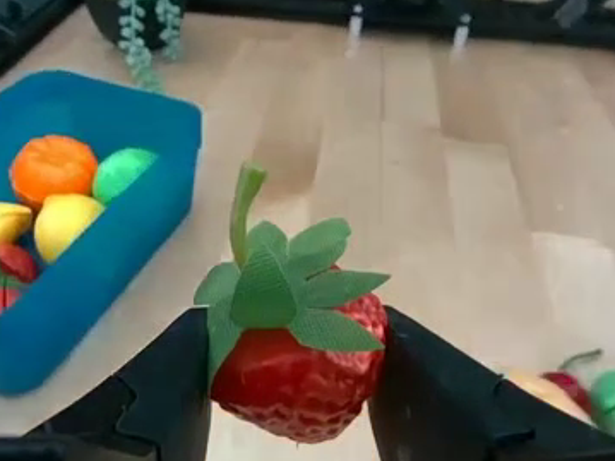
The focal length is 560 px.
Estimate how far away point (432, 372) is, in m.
0.075
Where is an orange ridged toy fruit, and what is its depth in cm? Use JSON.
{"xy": [53, 168], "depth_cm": 32.9}
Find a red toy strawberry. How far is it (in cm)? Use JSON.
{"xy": [297, 316], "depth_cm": 8.3}
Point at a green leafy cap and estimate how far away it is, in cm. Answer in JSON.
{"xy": [271, 290], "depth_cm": 8.5}
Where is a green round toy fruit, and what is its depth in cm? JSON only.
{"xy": [125, 163], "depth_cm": 31.8}
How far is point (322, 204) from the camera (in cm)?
36.8
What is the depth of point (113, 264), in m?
0.277
